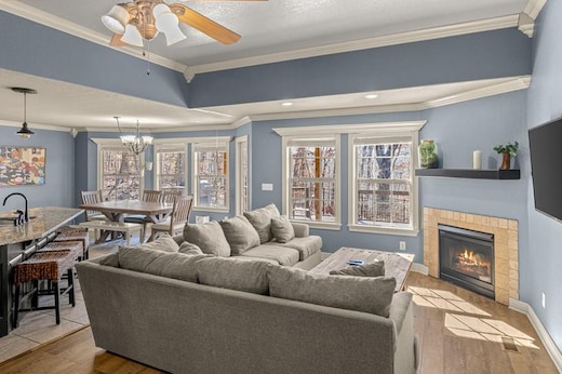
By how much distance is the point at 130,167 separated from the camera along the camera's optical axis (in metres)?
8.40

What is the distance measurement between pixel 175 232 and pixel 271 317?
4.49 meters

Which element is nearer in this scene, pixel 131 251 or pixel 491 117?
pixel 131 251

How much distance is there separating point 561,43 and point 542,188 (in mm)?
1067

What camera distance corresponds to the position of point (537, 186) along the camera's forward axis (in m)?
2.77

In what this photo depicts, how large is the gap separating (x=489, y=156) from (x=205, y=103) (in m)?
3.75

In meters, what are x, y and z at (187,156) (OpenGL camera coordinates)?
(-2.07, 0.68, -7.85)

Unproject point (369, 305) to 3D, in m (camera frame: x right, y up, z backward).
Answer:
(0.46, -0.62, -1.84)

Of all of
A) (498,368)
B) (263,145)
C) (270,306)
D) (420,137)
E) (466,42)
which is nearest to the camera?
(270,306)

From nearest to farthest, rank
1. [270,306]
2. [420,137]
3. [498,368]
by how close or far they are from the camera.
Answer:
[270,306] < [498,368] < [420,137]

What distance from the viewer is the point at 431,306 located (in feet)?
12.5

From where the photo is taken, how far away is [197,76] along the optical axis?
5.18m

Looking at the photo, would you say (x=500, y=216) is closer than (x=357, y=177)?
Yes

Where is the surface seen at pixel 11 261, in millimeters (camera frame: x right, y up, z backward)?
(-2459, -677, -3244)

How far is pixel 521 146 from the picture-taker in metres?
3.64

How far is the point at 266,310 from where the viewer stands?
80.0 inches

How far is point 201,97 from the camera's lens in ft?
17.0

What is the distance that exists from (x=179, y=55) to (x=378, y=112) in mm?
2884

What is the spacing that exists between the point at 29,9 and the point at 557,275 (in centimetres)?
494

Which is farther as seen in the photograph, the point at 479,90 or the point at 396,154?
the point at 396,154

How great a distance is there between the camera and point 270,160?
237 inches

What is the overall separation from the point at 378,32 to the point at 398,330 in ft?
10.3

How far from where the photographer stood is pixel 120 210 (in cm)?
584
